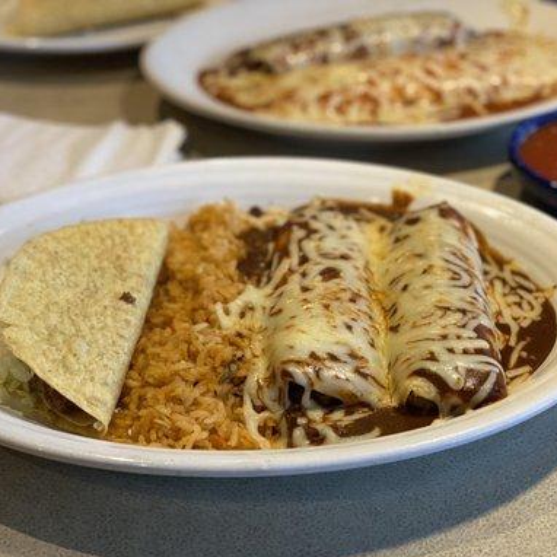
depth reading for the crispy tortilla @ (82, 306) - 61.2 cm
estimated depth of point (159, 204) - 71.3 cm
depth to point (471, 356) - 57.1 cm
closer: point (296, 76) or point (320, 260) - point (320, 260)
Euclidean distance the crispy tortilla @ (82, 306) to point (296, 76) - 32.5 cm
